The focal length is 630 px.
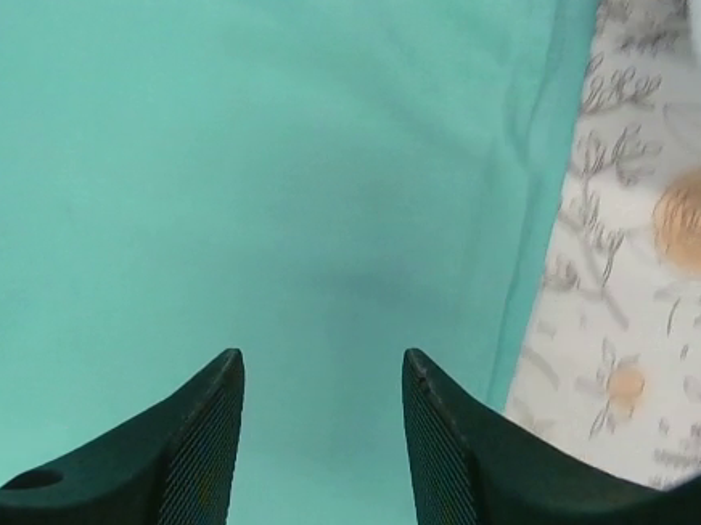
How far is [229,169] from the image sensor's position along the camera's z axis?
250mm

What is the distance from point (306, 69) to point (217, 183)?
56mm

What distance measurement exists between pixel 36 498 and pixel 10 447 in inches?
9.90

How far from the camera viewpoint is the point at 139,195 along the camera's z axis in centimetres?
25.5

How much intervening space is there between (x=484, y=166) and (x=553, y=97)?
34 millimetres

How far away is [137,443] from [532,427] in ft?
0.626

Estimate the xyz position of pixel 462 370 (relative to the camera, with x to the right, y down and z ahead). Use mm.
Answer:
(43, 42, 246)

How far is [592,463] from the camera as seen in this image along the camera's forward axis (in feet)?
0.798

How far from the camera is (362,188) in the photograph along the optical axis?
0.244 meters

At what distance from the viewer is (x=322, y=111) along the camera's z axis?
9.58 inches

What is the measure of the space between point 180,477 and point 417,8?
0.200 meters

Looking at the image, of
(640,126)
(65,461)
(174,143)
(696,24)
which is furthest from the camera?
(174,143)

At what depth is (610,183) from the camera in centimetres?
23.3

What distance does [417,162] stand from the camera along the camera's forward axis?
0.241 metres

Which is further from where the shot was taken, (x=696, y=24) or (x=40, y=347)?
(x=40, y=347)

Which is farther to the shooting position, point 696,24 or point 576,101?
point 576,101

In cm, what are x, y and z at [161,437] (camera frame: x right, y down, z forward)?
(-2.7, 2.5, 8.9)

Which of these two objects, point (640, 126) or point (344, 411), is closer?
point (640, 126)

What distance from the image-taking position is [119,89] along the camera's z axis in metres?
0.252

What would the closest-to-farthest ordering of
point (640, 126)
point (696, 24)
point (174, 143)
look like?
point (696, 24) < point (640, 126) < point (174, 143)

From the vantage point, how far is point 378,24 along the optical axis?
23.8 centimetres

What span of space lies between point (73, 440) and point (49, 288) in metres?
0.068

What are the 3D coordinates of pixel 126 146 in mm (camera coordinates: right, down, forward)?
(-91, -47, 254)
